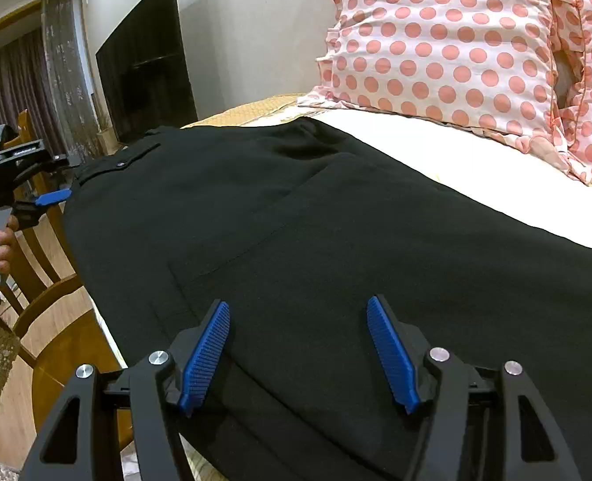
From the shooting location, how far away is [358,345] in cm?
10.5

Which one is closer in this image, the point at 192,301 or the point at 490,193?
the point at 192,301

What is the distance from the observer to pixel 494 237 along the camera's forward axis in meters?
0.134

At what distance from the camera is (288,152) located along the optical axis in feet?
0.829

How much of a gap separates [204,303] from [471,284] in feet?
0.446

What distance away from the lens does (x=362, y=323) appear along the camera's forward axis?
113mm

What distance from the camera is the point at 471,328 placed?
101 mm

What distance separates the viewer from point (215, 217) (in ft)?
0.596

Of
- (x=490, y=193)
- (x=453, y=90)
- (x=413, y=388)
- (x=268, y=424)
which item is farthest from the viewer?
(x=453, y=90)

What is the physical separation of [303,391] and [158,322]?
79 mm

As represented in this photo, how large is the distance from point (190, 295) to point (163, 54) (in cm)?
90.2

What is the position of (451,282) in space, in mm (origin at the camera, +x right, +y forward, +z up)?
(78, 119, -22)

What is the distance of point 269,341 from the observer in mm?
110

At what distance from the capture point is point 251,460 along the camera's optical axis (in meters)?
0.072

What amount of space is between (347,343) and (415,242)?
2.84 inches

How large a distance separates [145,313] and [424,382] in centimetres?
13.0

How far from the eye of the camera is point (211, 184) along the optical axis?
0.219 m

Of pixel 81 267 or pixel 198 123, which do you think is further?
pixel 198 123

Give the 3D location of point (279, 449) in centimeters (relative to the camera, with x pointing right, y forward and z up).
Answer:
(-0.6, 7.5, -7.4)

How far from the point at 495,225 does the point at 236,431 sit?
0.594 ft

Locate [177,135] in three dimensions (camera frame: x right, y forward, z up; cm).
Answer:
(-17.4, 34.8, 15.2)

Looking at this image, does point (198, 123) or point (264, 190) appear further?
point (198, 123)

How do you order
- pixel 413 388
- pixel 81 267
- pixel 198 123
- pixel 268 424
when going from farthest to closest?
pixel 198 123, pixel 81 267, pixel 268 424, pixel 413 388
